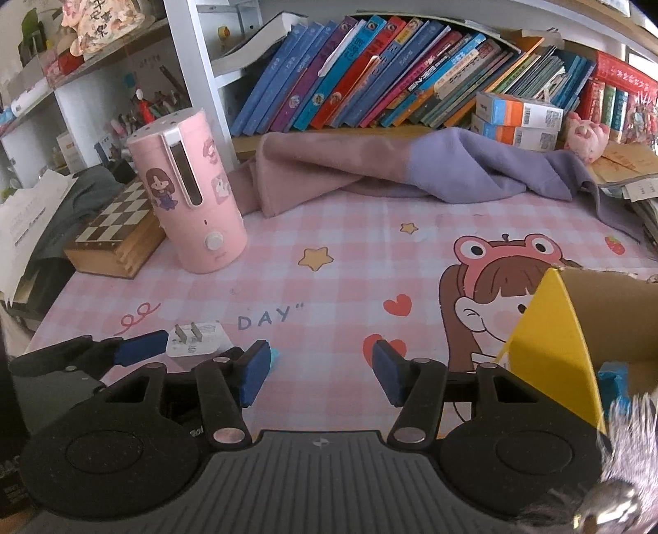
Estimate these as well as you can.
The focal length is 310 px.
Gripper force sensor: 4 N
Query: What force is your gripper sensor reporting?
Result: My gripper force sensor reads 4 N.
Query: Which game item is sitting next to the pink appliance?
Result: A wooden chessboard box
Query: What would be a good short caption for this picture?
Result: Cluttered desk with a pink checkered mat
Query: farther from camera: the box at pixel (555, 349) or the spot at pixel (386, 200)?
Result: The spot at pixel (386, 200)
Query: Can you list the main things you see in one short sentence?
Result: I see a pink appliance, a chessboard box, a row of books, a white plug adapter, a yellow box and a piggy bank.
